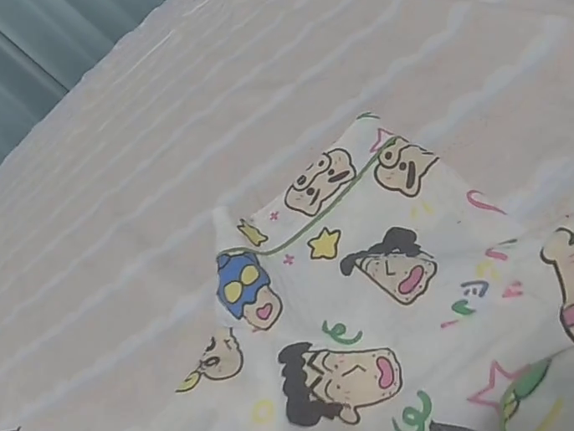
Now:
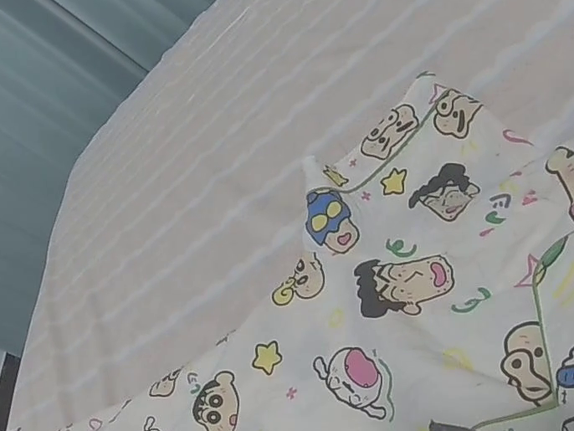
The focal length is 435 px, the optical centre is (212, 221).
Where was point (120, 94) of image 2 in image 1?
[36, 114]
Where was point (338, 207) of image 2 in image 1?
[255, 272]
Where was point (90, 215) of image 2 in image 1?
out of view
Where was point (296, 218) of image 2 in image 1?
[203, 284]
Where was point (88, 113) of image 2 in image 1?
[4, 131]
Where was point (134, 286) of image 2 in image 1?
[24, 341]
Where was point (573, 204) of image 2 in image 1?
[567, 307]
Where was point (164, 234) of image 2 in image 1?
[60, 283]
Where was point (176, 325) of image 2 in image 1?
[63, 399]
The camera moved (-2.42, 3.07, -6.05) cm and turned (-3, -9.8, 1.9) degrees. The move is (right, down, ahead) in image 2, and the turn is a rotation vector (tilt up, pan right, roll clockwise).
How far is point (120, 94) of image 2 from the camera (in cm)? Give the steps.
Same point in image 1: (36, 114)
Lens distortion: too large to triangulate
Depth ~ 144.8 cm
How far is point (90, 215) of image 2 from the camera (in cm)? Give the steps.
Same point in image 1: out of view, so can't triangulate
Depth ~ 87.2 cm
